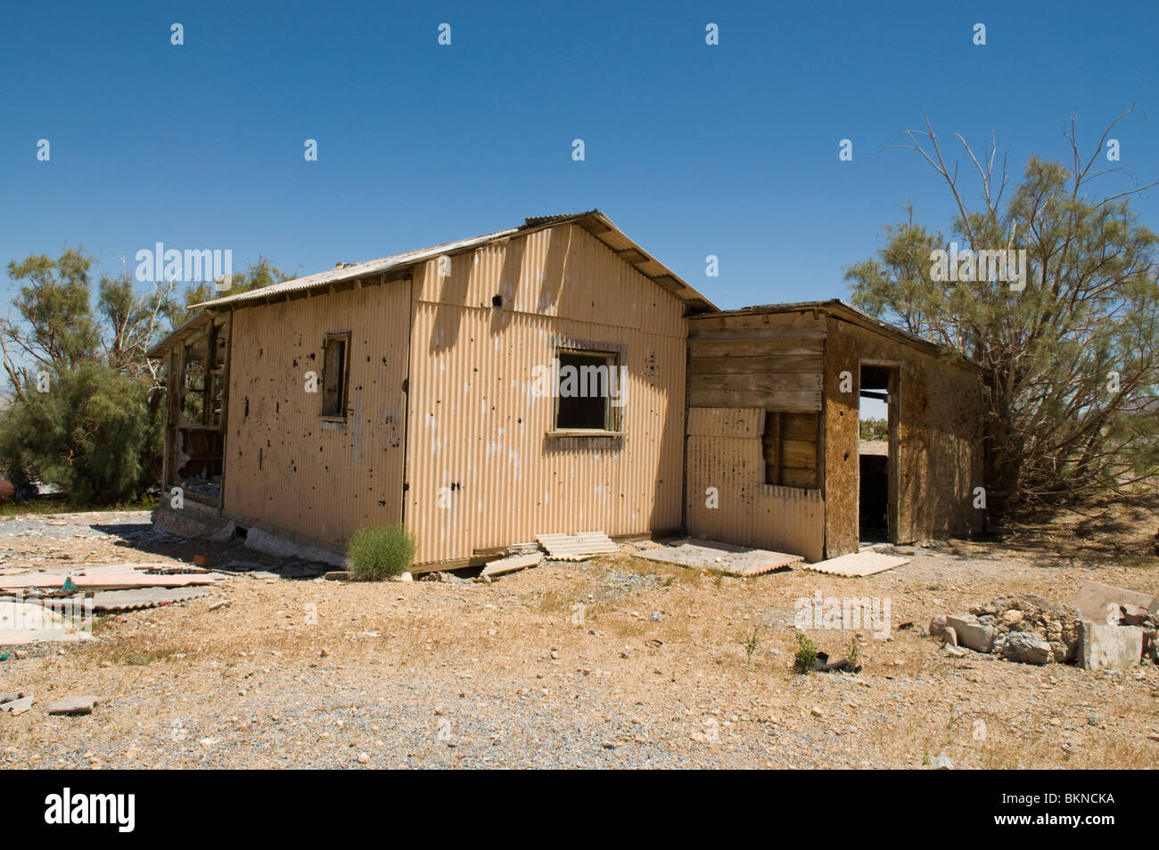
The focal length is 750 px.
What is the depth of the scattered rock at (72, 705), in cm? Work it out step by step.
Edge pixels: (47, 709), (97, 704)
Actual size ~ 30.8 cm
Apparent size = sqrt((97 - 47)**2 + (709 - 704)**2) = 50 px
Depth = focal length * actual size / apparent size = 750 * 30.8 / 50 = 462.0 cm
